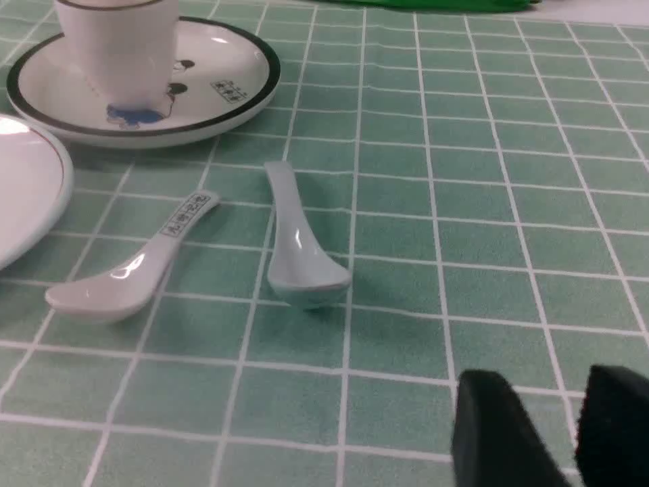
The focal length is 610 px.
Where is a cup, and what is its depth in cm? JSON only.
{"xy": [120, 31], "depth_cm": 37.5}
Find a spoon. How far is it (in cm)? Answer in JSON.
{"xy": [102, 298], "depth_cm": 28.6}
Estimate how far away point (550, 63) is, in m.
0.53
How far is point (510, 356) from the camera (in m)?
0.29
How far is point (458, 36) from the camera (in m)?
0.56
